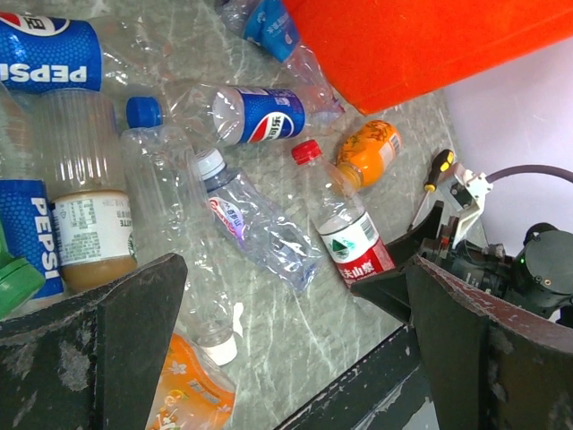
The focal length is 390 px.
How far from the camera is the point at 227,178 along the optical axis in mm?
368

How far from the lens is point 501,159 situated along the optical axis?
77.1 centimetres

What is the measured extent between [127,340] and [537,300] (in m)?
0.35

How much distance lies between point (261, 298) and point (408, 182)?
0.34 m

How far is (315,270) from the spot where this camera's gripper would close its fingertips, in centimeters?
31.7

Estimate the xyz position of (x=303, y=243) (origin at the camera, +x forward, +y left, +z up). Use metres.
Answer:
(0.436, -0.020, -0.032)

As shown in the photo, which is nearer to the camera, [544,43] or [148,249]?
[148,249]

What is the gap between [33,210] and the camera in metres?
0.26

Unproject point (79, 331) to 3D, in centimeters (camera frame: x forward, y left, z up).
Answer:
(8.5, 4.4, -2.5)

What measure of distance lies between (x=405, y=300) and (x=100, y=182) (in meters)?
0.31

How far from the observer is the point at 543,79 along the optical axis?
681 mm

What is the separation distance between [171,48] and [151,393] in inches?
14.24

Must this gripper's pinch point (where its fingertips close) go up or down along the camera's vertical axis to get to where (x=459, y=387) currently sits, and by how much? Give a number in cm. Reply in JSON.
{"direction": "down", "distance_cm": 2.5}

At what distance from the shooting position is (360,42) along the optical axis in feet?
1.54

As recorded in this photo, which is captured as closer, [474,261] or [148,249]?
[148,249]

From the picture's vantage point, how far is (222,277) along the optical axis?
1.270 feet

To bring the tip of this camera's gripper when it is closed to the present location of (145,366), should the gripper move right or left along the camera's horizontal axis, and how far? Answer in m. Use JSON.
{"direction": "left", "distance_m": 0.045}

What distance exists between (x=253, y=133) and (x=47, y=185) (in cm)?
18.3

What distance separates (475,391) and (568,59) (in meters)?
0.79

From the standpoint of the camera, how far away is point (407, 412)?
1.693 feet

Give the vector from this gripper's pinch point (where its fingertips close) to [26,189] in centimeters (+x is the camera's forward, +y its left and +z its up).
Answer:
(10.6, 16.9, 3.5)

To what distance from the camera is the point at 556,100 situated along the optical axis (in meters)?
0.68

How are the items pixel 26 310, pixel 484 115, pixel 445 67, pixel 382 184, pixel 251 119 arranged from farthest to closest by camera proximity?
pixel 484 115 → pixel 382 184 → pixel 445 67 → pixel 251 119 → pixel 26 310

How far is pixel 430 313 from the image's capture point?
119 mm

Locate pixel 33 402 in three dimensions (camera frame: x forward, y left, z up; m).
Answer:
(0.072, 0.046, -0.034)

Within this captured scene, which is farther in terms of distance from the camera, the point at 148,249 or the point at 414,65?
the point at 414,65

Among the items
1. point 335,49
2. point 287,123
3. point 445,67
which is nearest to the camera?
point 287,123
